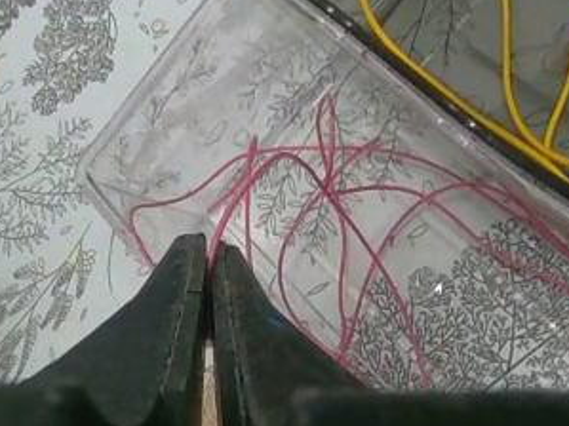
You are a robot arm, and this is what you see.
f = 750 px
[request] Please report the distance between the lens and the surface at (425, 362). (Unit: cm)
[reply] In camera coordinates, the surface at (425, 362) has a depth of 22.4 cm.
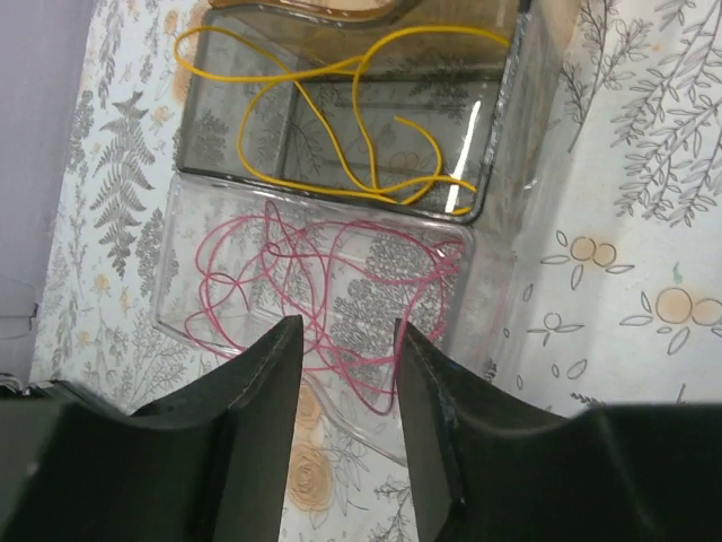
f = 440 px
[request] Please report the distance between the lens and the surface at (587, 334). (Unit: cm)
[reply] In camera coordinates, the surface at (587, 334) has a depth of 17.4 cm.
